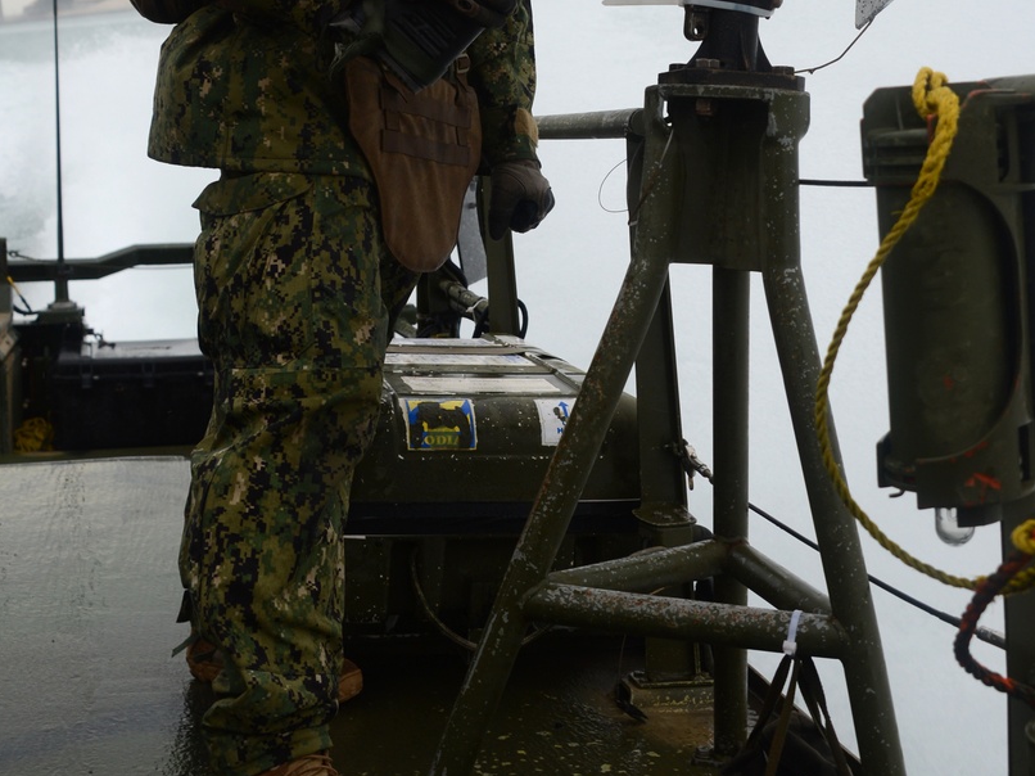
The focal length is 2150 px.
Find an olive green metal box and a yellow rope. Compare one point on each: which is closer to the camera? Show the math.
Olive green metal box: pixel (473, 481), depth ≈ 302.8 cm
Yellow rope: pixel (1027, 536), depth ≈ 180.3 cm
Comparison: 180.3 < 302.8
Closer to the camera: yellow rope
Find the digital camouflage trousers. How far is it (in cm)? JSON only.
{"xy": [280, 447], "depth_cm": 258.3}
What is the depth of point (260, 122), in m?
2.636
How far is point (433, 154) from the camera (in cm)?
276.5
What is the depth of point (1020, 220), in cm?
197.1
